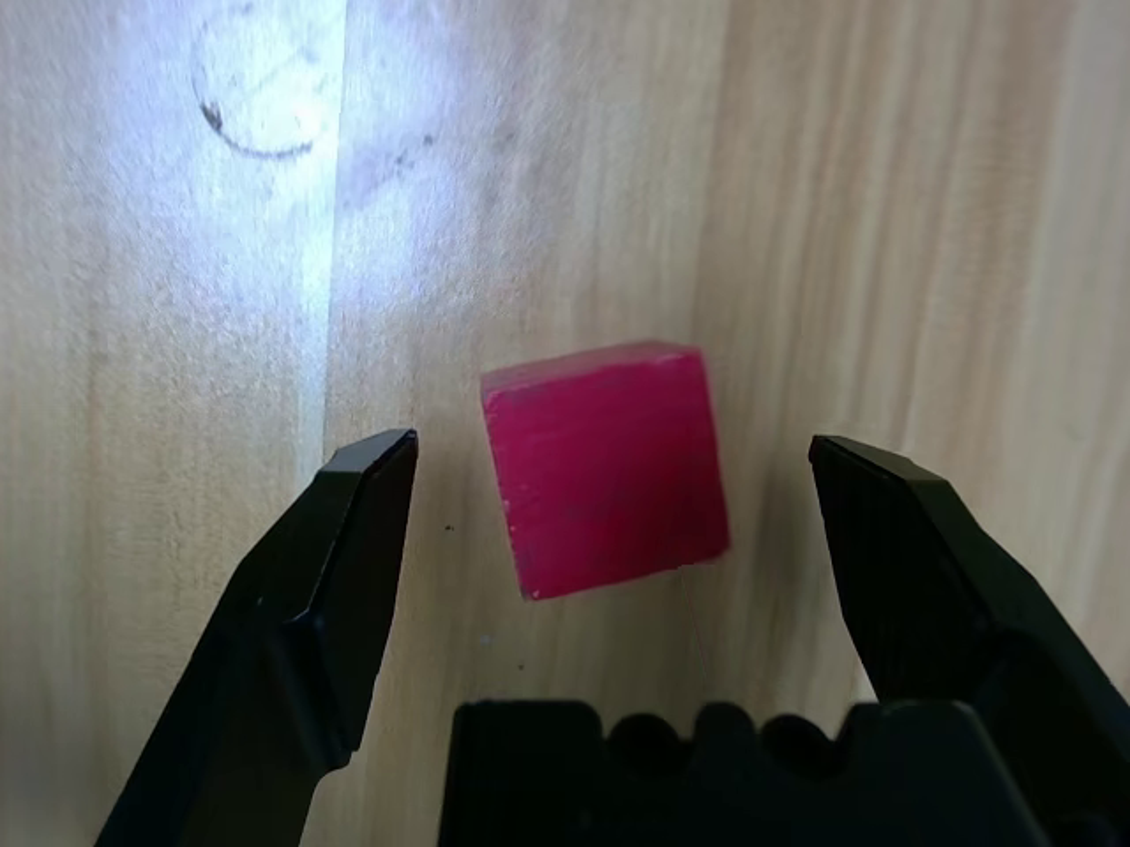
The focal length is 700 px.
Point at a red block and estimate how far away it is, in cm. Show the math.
Pixel: (610, 466)
Edges: (498, 489), (718, 445)
Span in pixels = sqrt((718 - 498)**2 + (489 - 445)**2) = 224 px
Real span ~ 4.0 cm
Depth = focal length * real span / span in pixels = 700 * 4.0 / 224 = 12.5 cm
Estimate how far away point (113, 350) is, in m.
0.148
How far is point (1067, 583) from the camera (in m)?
0.180
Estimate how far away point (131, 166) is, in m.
0.143
